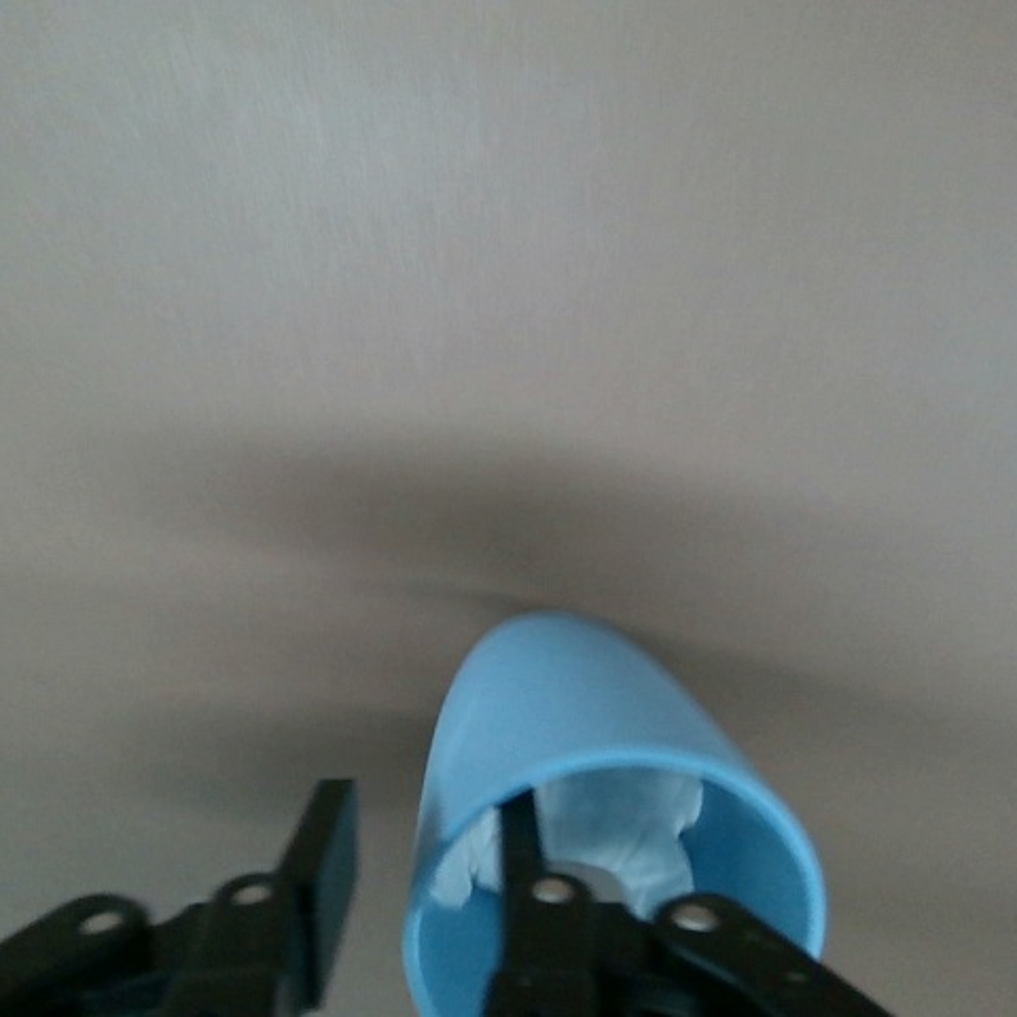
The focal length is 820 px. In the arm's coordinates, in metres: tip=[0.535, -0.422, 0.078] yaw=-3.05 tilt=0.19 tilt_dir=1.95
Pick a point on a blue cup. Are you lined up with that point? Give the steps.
Blue cup: at (556, 698)
Spot straight below the gripper: (423, 828)
Gap right in the picture ~ 0.029 m
Gap up in the picture ~ 0.019 m
Picture right, in the arm's axes = (cos(yaw), sin(yaw)) = (cos(-3.05), sin(-3.05)) = (-0.996, -0.091)
Picture up, in the arm's axes = (-sin(yaw), cos(yaw)) = (0.091, -0.996)
Move = gap right * picture right + gap up * picture up = 0.029 * (-0.996, -0.091) + 0.019 * (0.091, -0.996) = (-0.027, -0.022) m
Target = tip + move = (0.535, -0.422) + (-0.027, -0.022) = (0.508, -0.444) m
Distance to move = sqrt((-0.027)**2 + (-0.022)**2) = 0.035 m
Lined up (within 0.02 m)? 0.035 >= 0.02, so no
